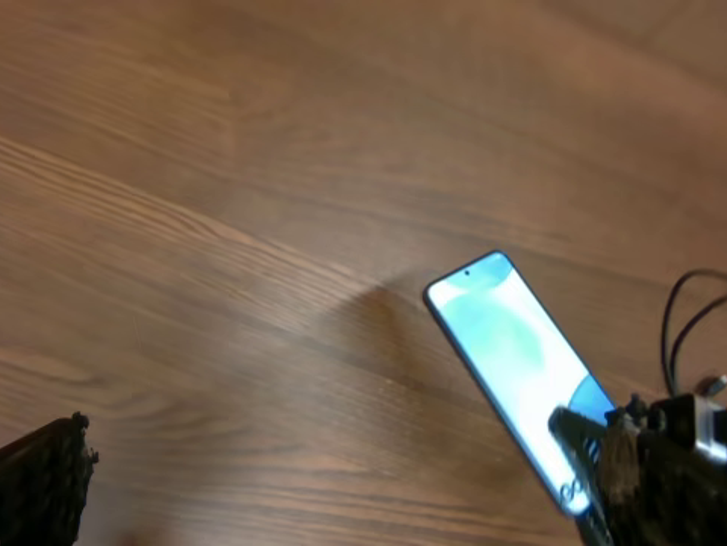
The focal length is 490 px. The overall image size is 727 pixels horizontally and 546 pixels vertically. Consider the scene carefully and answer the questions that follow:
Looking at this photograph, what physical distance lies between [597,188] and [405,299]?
25.2 cm

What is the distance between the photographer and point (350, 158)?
0.482 metres

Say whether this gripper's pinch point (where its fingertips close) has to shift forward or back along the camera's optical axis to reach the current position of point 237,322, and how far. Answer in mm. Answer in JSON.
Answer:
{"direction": "forward", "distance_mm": 338}

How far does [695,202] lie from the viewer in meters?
0.577

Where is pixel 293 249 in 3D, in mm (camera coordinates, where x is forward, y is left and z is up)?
(455, 66, 22)

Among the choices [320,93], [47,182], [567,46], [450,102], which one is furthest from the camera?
[567,46]

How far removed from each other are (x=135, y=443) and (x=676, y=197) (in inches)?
23.99

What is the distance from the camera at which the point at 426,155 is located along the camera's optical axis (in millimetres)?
503

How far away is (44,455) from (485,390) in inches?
10.32

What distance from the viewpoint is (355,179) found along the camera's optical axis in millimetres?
480

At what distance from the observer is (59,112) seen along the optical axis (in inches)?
16.55

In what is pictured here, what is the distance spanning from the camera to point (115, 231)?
41.8 cm

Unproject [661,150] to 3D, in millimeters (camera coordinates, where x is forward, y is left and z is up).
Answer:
(575, -333, 137)

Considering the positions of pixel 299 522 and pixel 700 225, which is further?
pixel 700 225

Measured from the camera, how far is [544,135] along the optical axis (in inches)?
21.30

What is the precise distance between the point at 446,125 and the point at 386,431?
1.015 ft

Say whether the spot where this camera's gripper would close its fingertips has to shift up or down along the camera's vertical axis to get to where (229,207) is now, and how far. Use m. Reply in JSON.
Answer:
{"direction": "up", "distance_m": 0.095}

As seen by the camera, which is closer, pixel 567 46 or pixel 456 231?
pixel 456 231

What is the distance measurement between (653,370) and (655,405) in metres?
0.184

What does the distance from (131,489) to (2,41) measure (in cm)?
41.1

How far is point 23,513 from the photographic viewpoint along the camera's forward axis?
0.226ft

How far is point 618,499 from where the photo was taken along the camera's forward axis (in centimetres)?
8.6

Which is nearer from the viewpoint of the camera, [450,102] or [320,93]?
[320,93]

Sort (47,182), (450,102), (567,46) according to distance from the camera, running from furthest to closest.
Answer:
(567,46) → (450,102) → (47,182)

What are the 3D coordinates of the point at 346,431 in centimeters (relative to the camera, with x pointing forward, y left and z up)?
(44.3, 1.6, -14.3)

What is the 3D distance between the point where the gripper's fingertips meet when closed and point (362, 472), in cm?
37.7

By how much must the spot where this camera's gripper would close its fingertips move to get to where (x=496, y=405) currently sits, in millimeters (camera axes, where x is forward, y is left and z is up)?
(205, -87, -45)
